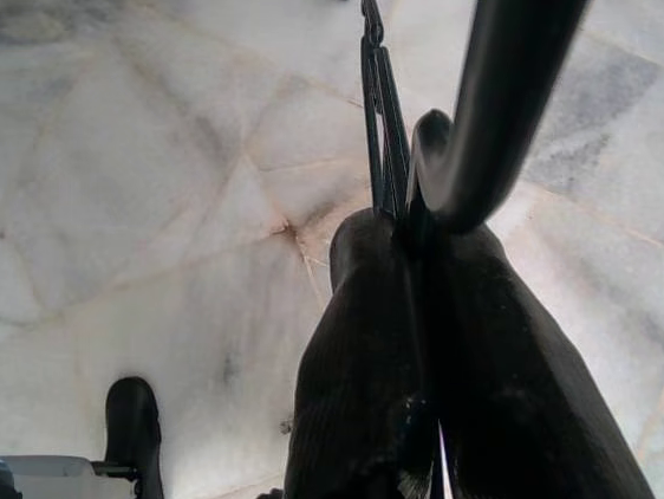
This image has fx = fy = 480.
depth from camera for point (26, 316)
=> Around 69.4 cm.
Distance of point (8, 263) from camera < 160 cm? Reply YES or NO.
=> YES.
What's the depth to point (66, 225)?
=> Around 70.9 cm.
Point (631, 111) to point (8, 263), how far?
=> Around 93.6 cm.
Need depth of point (632, 49) from the camera.
=> Around 68.9 cm.
